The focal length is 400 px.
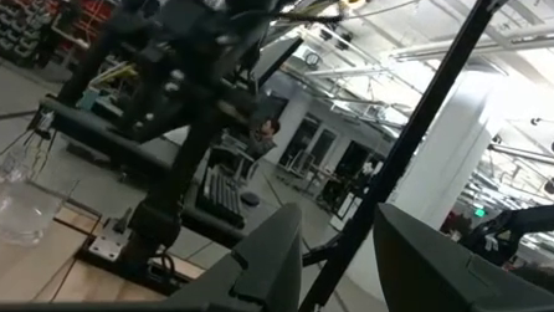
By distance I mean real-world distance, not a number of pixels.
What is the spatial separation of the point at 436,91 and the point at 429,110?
0.041 metres

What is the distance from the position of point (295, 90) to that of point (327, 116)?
51.1cm

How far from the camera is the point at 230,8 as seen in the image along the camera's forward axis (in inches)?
15.88

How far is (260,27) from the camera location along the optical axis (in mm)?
411

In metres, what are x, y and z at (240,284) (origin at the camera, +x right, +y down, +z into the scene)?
(-0.006, 0.020, 0.064)

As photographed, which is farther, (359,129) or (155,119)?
(359,129)

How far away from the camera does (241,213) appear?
120.7 cm

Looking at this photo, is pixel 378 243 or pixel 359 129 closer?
pixel 378 243

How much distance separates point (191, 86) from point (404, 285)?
36.2cm

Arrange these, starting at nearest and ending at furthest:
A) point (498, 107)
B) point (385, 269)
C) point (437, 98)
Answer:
point (385, 269), point (437, 98), point (498, 107)

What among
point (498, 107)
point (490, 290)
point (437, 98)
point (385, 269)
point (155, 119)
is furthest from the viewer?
point (498, 107)

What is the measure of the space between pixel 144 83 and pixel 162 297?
1.589 ft

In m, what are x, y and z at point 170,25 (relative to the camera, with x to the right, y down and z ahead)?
(-0.101, -0.125, 0.390)

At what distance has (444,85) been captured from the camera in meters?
0.731

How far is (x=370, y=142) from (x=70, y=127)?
13.751 feet

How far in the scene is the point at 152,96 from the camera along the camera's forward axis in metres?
0.400

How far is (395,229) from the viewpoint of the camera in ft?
0.279

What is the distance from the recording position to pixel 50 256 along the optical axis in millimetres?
432

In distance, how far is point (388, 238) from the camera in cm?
8.9

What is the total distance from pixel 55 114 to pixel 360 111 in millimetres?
4185

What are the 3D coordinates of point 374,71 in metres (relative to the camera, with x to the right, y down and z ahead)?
(1.199, -1.035, 4.841)

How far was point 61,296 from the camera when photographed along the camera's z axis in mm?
613

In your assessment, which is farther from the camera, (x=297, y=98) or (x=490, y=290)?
(x=297, y=98)
